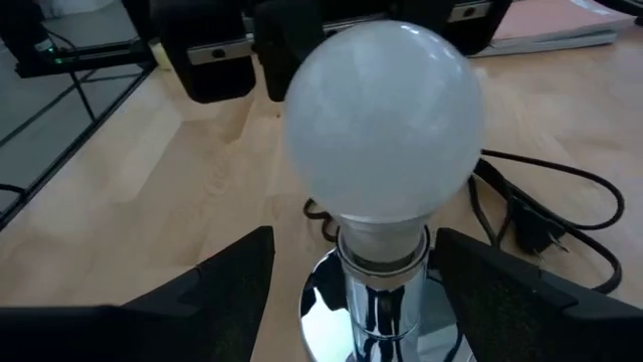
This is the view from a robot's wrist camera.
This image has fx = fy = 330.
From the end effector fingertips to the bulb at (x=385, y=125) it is 4.5 cm.
